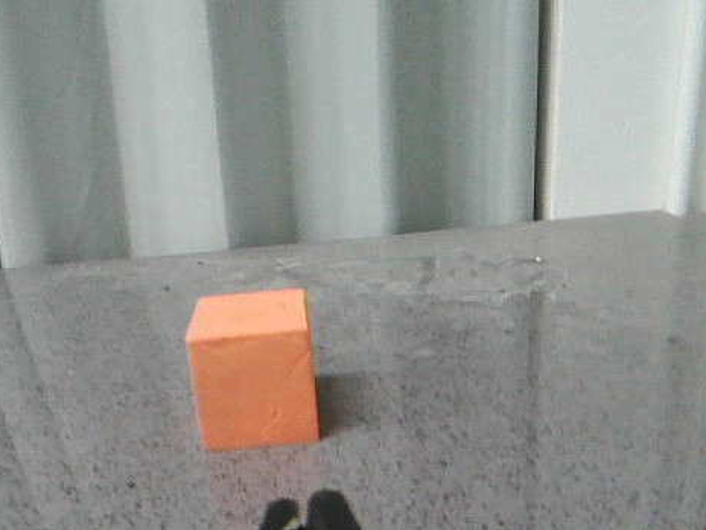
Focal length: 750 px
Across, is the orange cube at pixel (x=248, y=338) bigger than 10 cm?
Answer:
no
